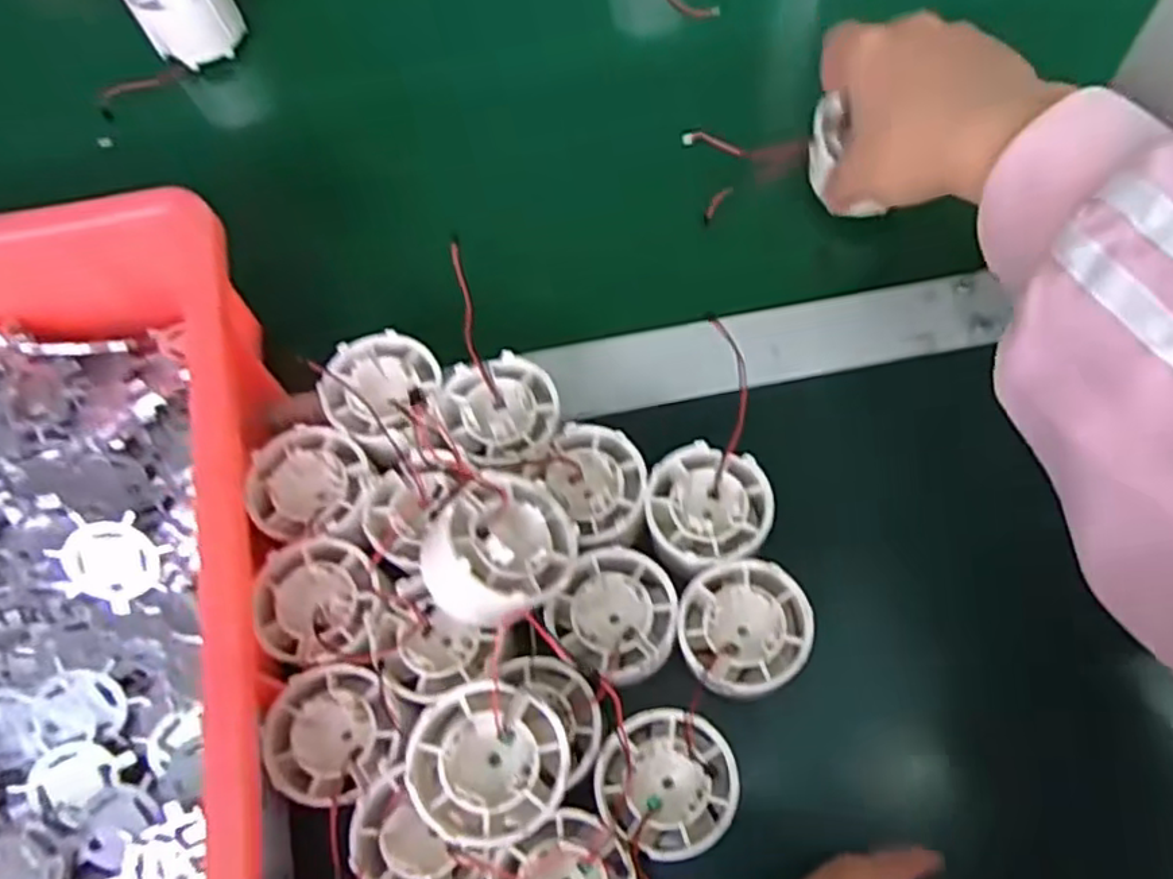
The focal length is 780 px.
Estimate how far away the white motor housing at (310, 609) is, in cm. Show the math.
Opposite edges: (318, 536), (318, 664)
Real size ≈ 5.2 cm
Size in the image = 664 − 536 = 128 px
Depth = focal length × real size ÷ size in the image = 780 × 5.2 ÷ 128 = 31.7 cm
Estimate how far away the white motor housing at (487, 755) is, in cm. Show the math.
Opposite edges: (487, 679), (487, 851)
Real size ≈ 5.8 cm
Size in the image = 851 − 679 = 172 px
Depth = focal length × real size ÷ size in the image = 780 × 5.8 ÷ 172 = 26.3 cm
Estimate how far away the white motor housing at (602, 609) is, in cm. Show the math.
Opposite edges: (569, 579), (671, 653)
Real size ≈ 5.0 cm
Size in the image = √((671 − 569)² + (653 − 579)²) = 126 px
Depth = focal length × real size ÷ size in the image = 780 × 5.0 ÷ 126 = 31.0 cm
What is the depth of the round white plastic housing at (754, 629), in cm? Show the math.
Opposite edges: (748, 558), (747, 699)
Real size ≈ 5.7 cm
Size in the image = √((748 − 747)² + (699 − 558)²) = 141 px
Depth = focal length × real size ÷ size in the image = 780 × 5.7 ÷ 141 = 31.5 cm
